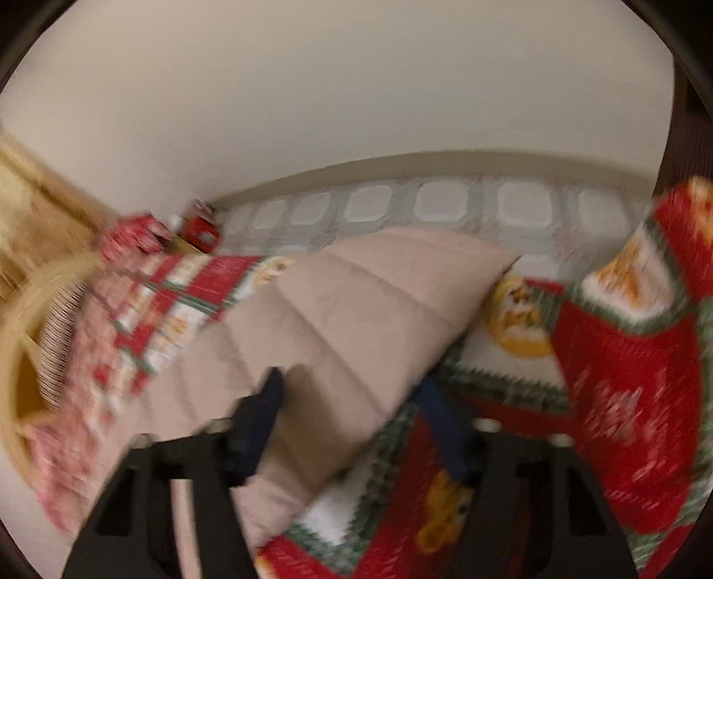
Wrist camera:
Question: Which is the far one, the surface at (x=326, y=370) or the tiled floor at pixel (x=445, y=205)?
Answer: I think the tiled floor at pixel (x=445, y=205).

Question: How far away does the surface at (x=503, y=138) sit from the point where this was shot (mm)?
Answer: About 731 mm.

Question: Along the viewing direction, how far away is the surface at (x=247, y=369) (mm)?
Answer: Estimated at 143 mm.

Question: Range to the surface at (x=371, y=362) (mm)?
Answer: It's 119 mm away.

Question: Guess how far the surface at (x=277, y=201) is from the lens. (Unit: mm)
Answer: Maybe 1498 mm.

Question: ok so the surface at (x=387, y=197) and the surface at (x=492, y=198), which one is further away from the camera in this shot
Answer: The surface at (x=387, y=197) is deeper.

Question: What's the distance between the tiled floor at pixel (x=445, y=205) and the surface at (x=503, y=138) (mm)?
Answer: Straight line: 366 mm.

